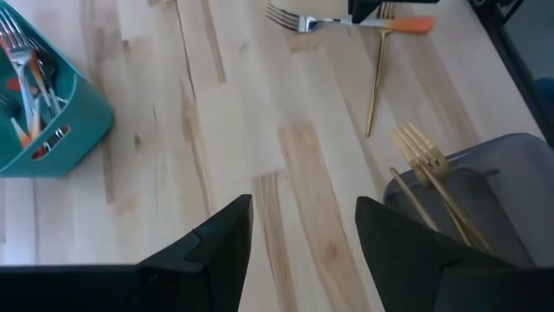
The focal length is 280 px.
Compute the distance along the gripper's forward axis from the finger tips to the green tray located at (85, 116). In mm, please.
About 204 millimeters
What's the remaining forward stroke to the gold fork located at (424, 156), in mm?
About 115 millimeters
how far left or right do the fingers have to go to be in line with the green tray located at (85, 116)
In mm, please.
224 millimeters to the left
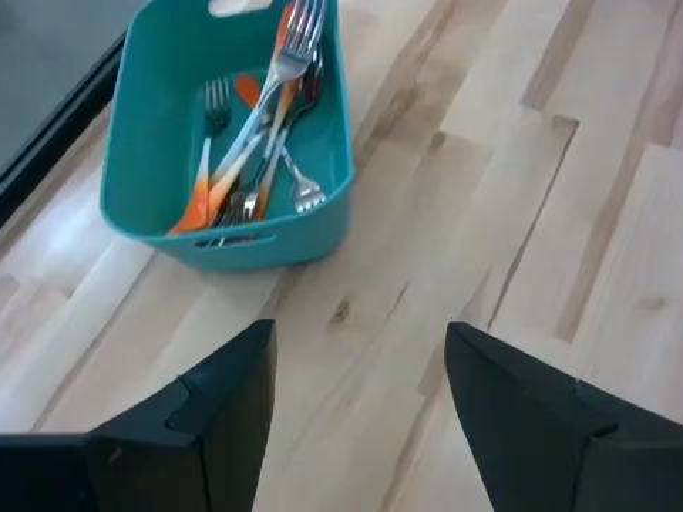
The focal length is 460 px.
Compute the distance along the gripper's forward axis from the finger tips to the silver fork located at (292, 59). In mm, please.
About 254 millimeters
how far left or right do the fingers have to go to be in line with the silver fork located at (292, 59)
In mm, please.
30 millimeters to the left
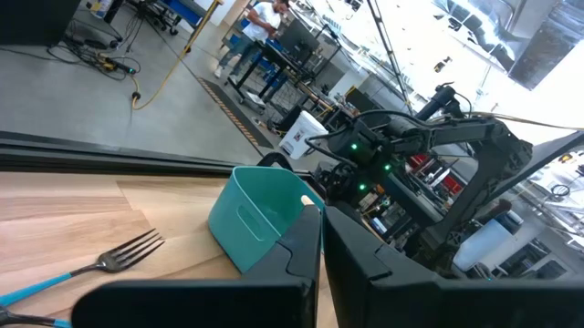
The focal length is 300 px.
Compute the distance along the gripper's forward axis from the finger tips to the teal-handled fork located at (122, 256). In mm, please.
About 118 millimeters
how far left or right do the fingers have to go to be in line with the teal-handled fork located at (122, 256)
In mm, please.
162 millimeters to the left
